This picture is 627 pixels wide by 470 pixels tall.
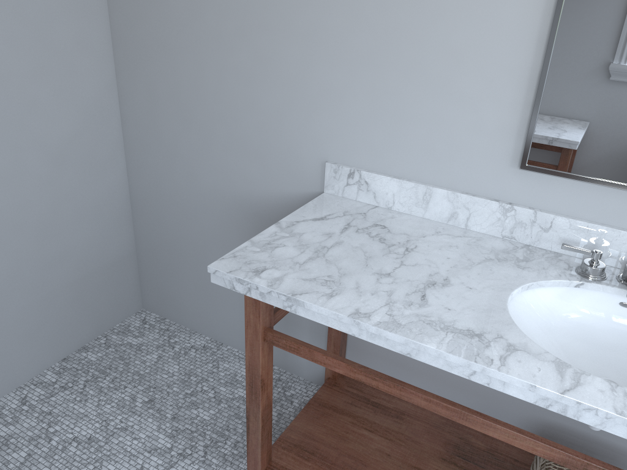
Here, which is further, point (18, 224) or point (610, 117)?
point (18, 224)

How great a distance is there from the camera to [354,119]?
174cm

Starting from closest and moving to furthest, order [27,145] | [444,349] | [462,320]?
1. [444,349]
2. [462,320]
3. [27,145]

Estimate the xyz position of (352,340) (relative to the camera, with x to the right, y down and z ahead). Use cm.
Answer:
(15, 41, 210)

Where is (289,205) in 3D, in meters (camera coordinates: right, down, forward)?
(-0.09, -0.11, 2.01)

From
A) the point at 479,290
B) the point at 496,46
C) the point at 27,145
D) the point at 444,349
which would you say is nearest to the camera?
the point at 444,349

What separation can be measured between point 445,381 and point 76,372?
1.51m

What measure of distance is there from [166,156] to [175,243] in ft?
1.30

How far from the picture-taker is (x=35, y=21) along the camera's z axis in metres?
1.86

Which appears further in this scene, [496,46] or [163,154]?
[163,154]

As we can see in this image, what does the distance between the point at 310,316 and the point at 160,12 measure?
1.34 m

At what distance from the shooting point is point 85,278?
235 cm

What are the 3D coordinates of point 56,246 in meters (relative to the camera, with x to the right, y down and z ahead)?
(-1.03, 0.05, 2.18)

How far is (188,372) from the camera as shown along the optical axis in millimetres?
2317

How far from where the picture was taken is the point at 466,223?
1.66 metres

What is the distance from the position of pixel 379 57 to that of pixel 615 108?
25.8 inches

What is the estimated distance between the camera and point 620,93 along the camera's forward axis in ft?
4.35

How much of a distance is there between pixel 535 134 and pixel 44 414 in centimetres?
198

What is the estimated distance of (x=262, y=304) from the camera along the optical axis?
141 centimetres

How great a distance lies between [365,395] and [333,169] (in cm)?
84

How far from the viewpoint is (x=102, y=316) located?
250 cm

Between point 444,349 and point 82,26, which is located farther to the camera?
point 82,26

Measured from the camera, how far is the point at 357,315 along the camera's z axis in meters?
1.23
